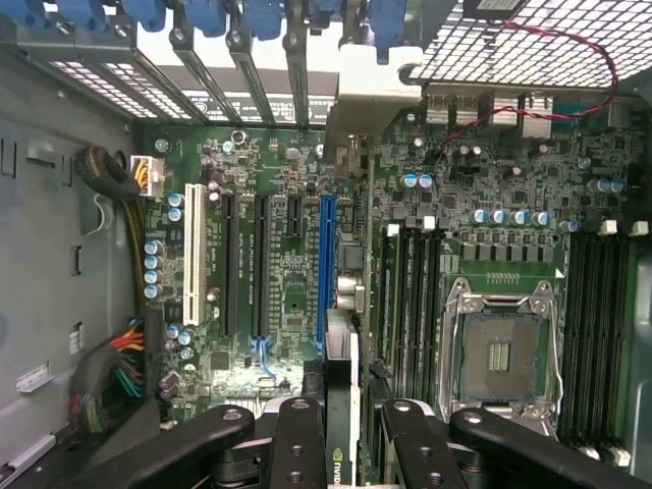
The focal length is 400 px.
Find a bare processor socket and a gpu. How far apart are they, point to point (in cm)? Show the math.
Bare processor socket: pixel (499, 351), depth ~ 26.2 cm
Gpu: pixel (339, 408), depth ~ 12.4 cm
Offset across the image ~ 11.2 cm
Depth offset = 26.2 - 12.4 = 13.8 cm
Distance = sqrt(offset across the image**2 + depth offset**2) = sqrt(11.2**2 + 13.8**2) = 17.8 cm
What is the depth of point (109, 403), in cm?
20.6
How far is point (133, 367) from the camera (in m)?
0.232
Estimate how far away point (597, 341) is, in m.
0.262
